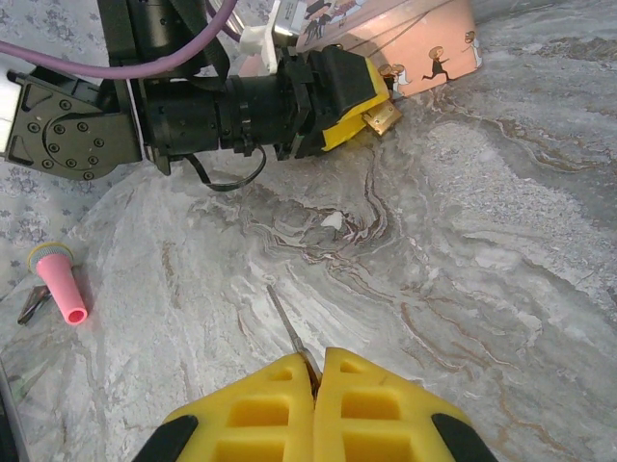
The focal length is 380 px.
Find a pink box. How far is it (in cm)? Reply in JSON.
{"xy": [424, 49], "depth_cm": 32.8}
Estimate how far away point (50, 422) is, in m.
0.336
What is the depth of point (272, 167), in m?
0.424
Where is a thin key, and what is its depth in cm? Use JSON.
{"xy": [287, 326], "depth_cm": 26.9}
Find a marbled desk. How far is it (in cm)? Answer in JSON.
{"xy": [482, 250], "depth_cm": 23.0}
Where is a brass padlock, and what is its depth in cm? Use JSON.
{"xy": [383, 117], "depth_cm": 34.5}
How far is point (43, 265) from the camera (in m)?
0.478
